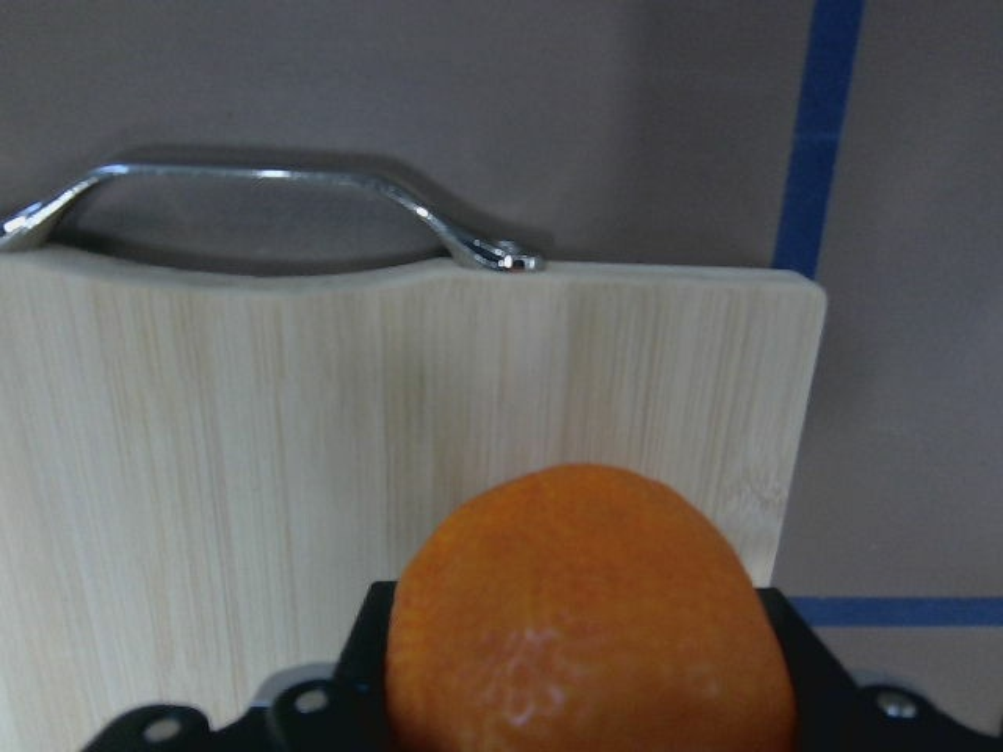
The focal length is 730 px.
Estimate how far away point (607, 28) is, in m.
0.14
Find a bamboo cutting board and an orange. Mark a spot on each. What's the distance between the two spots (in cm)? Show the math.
Bamboo cutting board: at (235, 450), depth ≈ 16.3 cm
Orange: at (575, 611), depth ≈ 11.2 cm
Difference in the image plane ≈ 7.4 cm
Depth difference = 16.3 - 11.2 = 5.1 cm
Distance = sqrt(difference in the image plane^2 + depth difference^2) = sqrt(7.4^2 + 5.1^2) = 9.0 cm
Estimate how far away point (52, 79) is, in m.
0.14
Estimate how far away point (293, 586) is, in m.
0.18
